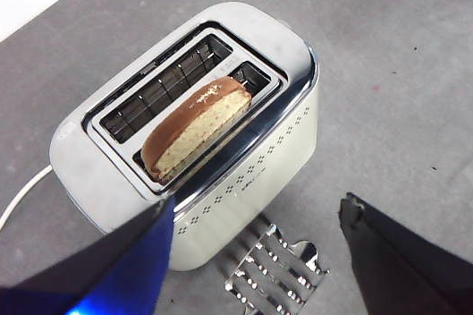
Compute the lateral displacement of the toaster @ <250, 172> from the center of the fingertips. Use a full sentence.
Seen from the wrist camera, the toaster @ <250, 172> is offset from the fingertips by 0.7 cm to the left.
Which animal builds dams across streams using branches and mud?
Beavers build dams across streams.
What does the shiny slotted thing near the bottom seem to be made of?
Shiny metal
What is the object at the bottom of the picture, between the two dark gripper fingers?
A shiny slotted utensil head
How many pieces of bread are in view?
There is one piece of bread.
